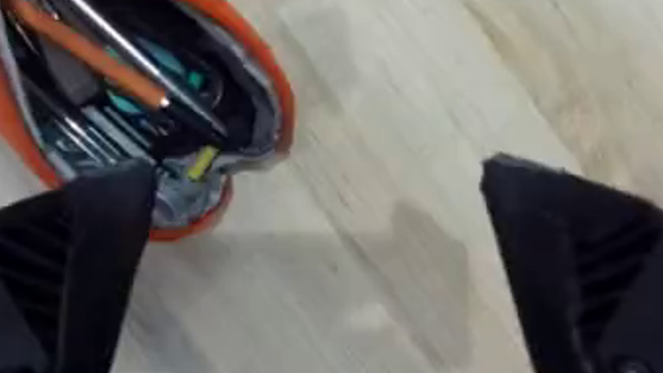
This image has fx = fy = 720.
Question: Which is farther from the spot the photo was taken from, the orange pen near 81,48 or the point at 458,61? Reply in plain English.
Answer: It's the point at 458,61.

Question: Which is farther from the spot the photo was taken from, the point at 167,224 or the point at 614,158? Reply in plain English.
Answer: It's the point at 614,158.

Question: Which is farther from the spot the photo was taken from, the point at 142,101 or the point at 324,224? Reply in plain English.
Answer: It's the point at 324,224.

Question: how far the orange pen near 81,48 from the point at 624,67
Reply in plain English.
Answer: The distance is about 30.6 cm.

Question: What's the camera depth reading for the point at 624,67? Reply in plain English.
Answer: Depth: 42.4 cm.

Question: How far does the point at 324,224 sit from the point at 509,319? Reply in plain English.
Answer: Somewhere around 11.7 cm.

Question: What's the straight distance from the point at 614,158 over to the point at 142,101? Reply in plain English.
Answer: Around 27.0 cm, point to point.

